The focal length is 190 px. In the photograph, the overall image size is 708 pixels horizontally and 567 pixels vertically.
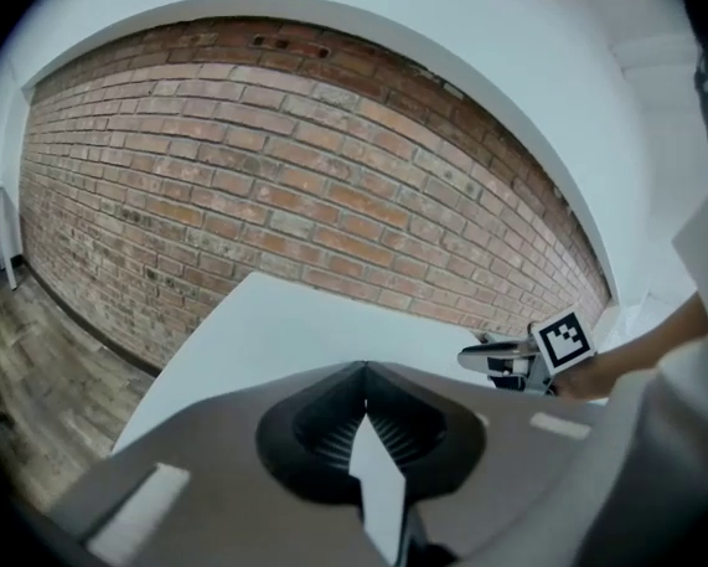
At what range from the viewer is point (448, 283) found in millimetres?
580

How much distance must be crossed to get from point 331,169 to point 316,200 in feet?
0.280

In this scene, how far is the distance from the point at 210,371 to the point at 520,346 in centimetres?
42.9

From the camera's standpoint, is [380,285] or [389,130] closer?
[389,130]

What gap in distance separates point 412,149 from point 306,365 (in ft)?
1.785

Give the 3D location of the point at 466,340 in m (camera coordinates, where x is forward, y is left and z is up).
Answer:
(0.577, -0.392, -0.205)

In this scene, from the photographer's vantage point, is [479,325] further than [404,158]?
Yes

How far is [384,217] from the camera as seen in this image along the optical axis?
1.553 feet

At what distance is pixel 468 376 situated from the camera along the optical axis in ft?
1.288

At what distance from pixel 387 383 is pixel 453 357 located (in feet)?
1.542

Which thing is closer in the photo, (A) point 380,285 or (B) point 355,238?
(B) point 355,238

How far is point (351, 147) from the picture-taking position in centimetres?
39.1

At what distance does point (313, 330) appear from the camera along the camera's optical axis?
38.2 cm

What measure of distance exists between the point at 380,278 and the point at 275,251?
30.3cm

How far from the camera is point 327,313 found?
0.456 m

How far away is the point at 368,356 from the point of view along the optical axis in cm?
36.9

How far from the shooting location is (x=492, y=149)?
401mm

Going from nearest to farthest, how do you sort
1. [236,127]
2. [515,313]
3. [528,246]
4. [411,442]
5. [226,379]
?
1. [411,442]
2. [226,379]
3. [236,127]
4. [528,246]
5. [515,313]

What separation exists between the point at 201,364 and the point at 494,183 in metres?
0.815

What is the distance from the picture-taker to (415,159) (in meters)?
0.413

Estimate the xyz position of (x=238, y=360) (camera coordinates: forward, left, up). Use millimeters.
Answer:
(251, 175, -117)

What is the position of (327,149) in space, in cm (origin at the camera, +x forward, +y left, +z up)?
(38.9, 6.7, 32.3)

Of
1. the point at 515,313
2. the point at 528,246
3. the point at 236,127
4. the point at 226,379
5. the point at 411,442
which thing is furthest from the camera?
the point at 515,313
